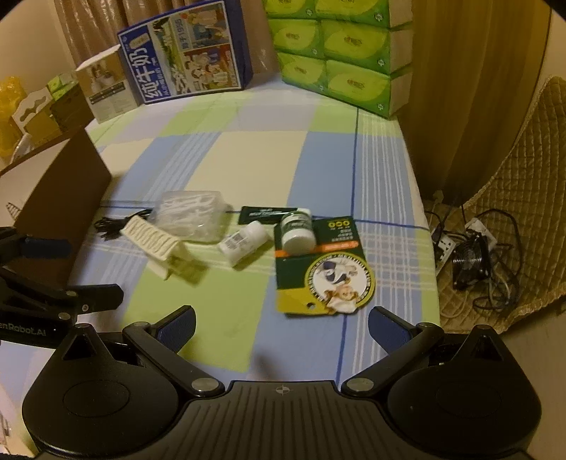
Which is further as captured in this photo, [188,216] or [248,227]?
[188,216]

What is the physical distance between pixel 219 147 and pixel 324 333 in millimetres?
319

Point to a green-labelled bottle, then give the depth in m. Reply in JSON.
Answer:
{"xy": [297, 232], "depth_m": 0.250}

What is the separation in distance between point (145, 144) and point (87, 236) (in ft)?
0.72

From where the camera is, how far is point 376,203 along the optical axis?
298 mm

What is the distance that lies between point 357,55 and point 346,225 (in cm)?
29.7

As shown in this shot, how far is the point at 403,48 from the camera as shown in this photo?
0.31 metres

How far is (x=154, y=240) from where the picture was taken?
245mm

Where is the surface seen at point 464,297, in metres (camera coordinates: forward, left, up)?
(0.535, -0.449, -0.129)

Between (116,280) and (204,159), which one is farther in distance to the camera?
(204,159)

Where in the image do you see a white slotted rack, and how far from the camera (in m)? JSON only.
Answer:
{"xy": [153, 241], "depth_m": 0.244}

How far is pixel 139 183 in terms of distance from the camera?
0.37m

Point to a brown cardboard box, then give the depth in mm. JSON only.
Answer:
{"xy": [59, 191], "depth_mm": 261}

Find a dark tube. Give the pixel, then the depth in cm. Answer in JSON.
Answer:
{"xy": [268, 214], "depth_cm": 29.4}

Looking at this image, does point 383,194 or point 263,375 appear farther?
point 383,194

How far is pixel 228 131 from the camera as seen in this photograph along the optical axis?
41.8 cm

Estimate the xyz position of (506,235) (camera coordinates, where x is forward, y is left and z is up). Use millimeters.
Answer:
(529, -607, 27)

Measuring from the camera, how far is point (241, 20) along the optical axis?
410 mm

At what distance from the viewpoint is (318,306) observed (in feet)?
0.75

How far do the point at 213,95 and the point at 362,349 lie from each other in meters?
0.58

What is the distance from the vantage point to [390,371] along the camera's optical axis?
6.2 centimetres

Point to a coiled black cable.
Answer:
(118, 222)

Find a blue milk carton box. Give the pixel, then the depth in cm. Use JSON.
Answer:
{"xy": [186, 53], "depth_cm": 43.5}
